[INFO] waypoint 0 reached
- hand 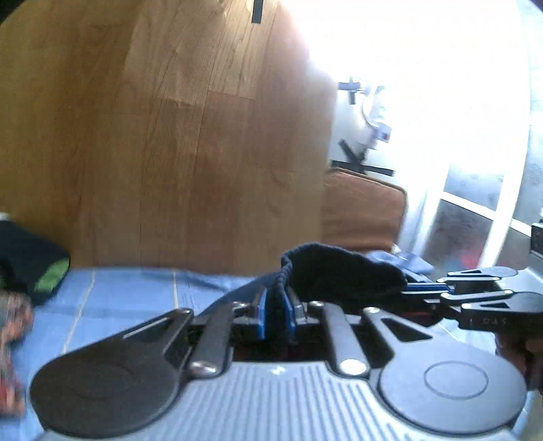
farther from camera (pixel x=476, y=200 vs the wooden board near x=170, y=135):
pixel x=476, y=200
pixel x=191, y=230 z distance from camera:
464 mm
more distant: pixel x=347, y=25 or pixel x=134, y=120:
pixel x=347, y=25
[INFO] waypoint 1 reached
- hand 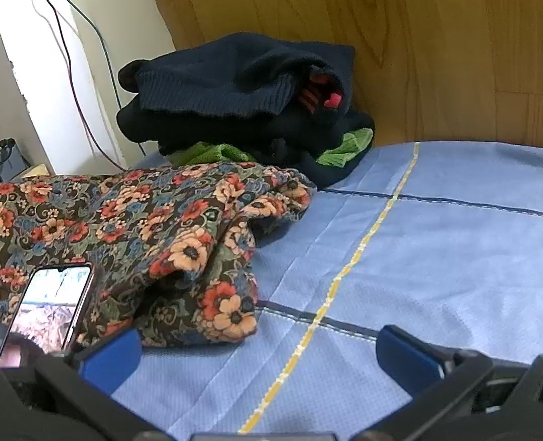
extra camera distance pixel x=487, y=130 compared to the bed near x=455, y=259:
115 mm
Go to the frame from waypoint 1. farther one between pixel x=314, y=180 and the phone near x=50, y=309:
pixel x=314, y=180
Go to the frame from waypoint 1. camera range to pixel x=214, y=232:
241 mm
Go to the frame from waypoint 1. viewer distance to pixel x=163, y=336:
223 mm
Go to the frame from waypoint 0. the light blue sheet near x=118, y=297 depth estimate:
342 mm
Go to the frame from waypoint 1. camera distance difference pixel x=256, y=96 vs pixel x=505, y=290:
128 mm
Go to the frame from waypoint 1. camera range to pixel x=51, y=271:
266 mm
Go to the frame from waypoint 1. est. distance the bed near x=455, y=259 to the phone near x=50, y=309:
295 mm
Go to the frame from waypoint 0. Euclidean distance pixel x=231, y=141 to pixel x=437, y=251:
659 mm
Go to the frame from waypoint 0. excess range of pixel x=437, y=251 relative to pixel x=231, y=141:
232 mm
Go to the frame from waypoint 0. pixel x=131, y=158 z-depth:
369 mm
